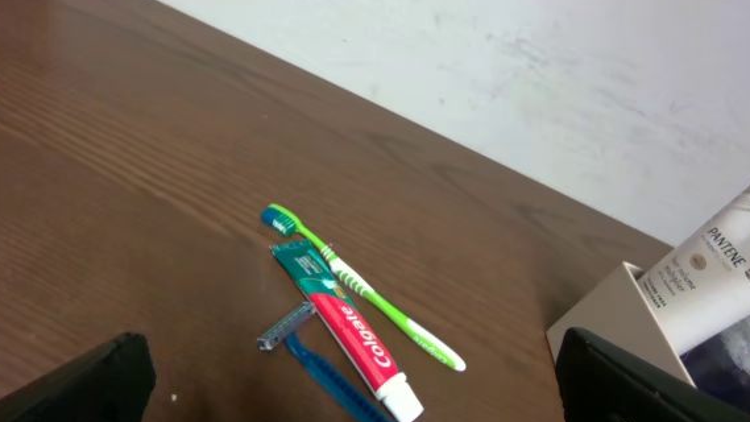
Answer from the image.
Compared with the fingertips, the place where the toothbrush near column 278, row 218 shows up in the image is higher.
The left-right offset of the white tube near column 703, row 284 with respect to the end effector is 21.7 cm right.
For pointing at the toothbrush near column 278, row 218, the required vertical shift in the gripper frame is down.
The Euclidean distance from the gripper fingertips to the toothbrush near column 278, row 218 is 24.2 cm.
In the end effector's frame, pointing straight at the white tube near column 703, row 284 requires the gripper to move down.
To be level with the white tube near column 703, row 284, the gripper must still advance 13.8 cm.
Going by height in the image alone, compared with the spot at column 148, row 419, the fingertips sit higher.
